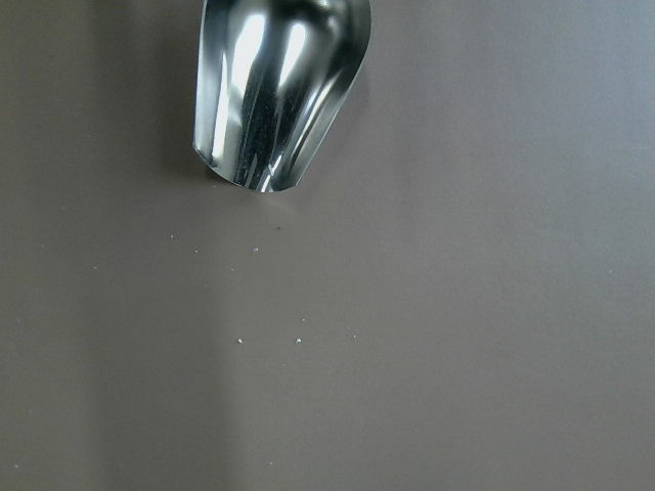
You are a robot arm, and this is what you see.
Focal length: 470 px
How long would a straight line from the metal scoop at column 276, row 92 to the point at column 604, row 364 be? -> Somewhere around 290 mm.
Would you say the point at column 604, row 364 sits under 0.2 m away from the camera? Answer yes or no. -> No.
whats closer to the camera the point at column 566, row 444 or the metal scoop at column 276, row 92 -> Closer: the metal scoop at column 276, row 92
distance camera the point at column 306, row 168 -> Around 314 mm.
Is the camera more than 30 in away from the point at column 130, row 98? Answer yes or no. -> No.
